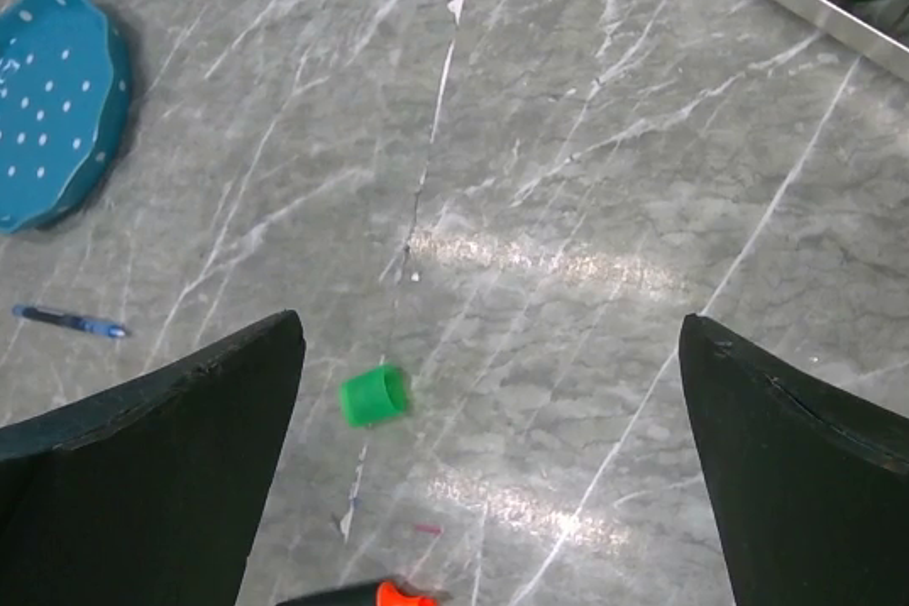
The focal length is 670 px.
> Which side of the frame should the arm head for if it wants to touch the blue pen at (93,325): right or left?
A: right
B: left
B
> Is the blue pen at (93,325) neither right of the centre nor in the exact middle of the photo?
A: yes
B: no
A
